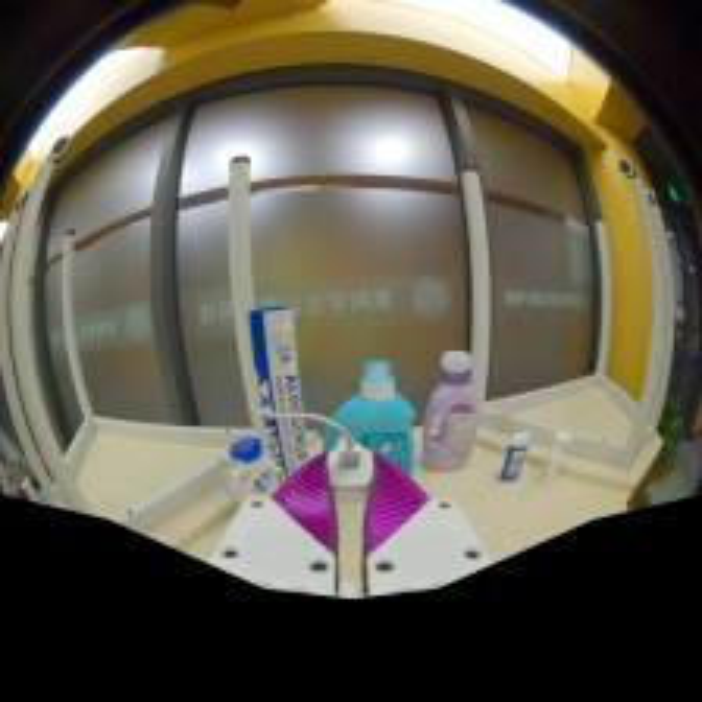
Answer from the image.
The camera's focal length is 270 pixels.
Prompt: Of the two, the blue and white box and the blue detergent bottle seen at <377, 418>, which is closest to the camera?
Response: the blue and white box

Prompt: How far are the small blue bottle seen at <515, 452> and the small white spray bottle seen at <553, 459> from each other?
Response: approx. 9.5 centimeters

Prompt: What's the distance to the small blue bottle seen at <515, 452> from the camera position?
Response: approx. 46.9 centimeters

